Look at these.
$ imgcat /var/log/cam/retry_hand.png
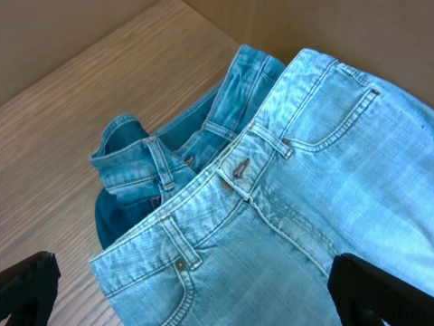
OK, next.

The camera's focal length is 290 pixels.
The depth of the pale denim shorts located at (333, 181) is 11.7 in.
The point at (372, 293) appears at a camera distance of 3.1 in.
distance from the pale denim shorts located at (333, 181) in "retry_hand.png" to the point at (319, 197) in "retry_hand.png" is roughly 0.8 in
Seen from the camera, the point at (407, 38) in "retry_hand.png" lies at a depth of 10.4 in.
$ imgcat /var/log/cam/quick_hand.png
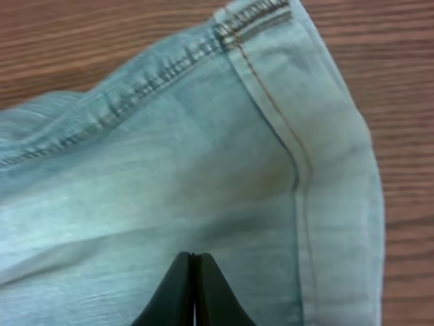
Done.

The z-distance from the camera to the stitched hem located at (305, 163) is 6.3 in.
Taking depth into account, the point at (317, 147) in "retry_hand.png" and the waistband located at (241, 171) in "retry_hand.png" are 3.3 in apart.
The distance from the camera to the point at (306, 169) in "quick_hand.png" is 6.3 in.
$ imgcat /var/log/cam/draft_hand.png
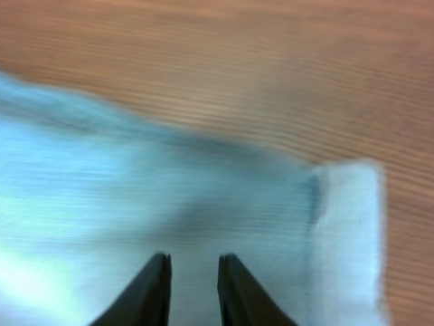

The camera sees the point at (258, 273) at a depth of 7.3 in.
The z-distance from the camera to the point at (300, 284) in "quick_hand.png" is 6.2 in.
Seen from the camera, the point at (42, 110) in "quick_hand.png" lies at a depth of 6.8 in.
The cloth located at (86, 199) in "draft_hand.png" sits 7.2 in from the camera.
